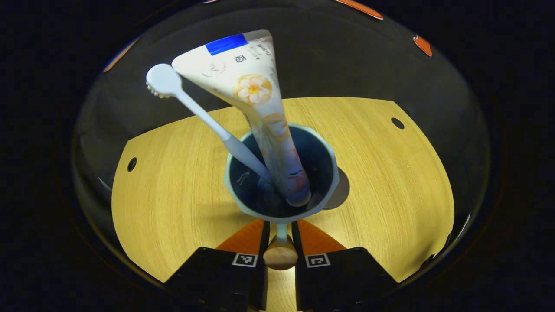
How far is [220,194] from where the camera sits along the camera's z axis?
20.1 centimetres

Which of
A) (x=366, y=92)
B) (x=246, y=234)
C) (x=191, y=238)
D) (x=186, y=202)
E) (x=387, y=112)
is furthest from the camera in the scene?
(x=387, y=112)

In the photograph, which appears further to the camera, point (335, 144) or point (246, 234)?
point (335, 144)

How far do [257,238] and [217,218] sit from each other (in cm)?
12.5

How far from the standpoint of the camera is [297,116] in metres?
0.266

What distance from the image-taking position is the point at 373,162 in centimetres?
21.4

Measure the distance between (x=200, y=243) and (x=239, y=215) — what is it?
93mm

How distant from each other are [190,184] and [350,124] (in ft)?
1.137

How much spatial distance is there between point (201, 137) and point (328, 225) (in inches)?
11.80

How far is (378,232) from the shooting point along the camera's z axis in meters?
0.149

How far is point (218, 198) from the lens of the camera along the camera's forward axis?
19.7 cm

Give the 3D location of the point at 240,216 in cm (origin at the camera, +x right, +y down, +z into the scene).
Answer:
(-5.4, 9.4, 18.3)

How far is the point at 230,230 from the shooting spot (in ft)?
0.560

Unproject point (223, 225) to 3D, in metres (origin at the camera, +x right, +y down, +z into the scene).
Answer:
(-0.080, 0.112, 0.175)

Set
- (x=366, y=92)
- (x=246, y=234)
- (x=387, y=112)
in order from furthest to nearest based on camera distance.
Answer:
1. (x=387, y=112)
2. (x=366, y=92)
3. (x=246, y=234)

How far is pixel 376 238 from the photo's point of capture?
144 mm

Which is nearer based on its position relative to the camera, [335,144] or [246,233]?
[246,233]

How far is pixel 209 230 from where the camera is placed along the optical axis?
169 millimetres

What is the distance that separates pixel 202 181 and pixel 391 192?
0.338 m

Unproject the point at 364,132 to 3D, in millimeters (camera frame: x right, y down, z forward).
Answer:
(185, -66, 251)

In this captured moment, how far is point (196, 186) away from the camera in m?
0.208

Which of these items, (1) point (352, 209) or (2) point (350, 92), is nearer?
(1) point (352, 209)

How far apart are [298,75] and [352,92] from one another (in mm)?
141
